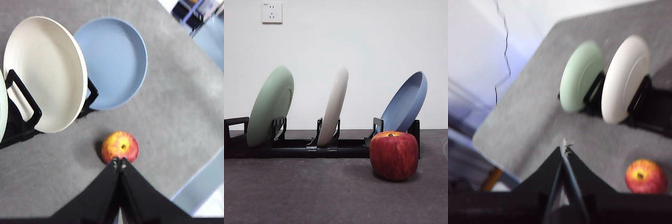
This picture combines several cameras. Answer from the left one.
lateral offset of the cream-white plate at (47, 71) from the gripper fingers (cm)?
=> left by 12.5 cm
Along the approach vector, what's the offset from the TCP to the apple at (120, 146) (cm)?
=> roughly 34.1 cm
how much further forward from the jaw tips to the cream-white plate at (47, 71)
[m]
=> roughly 0.344 m
